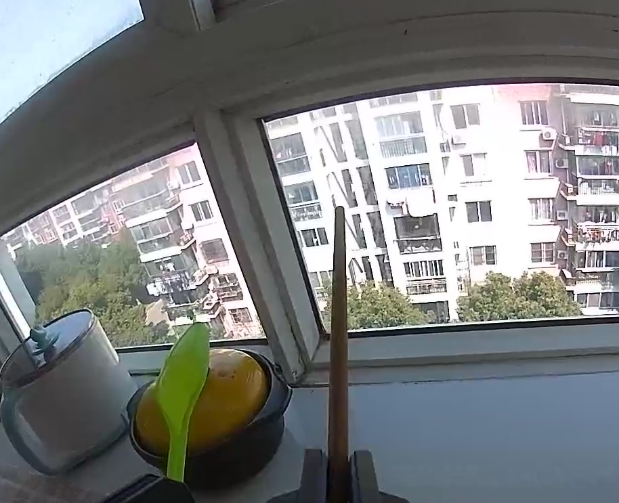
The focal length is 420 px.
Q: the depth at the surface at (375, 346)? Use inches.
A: 19.4
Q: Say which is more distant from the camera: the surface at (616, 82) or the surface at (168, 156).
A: surface at (168, 156)
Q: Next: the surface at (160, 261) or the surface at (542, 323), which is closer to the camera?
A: surface at (542, 323)
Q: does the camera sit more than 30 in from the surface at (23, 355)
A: no
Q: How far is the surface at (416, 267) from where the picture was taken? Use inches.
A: 18.2
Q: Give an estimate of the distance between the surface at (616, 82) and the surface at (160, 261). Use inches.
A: 23.1
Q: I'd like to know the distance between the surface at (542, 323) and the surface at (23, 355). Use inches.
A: 26.7
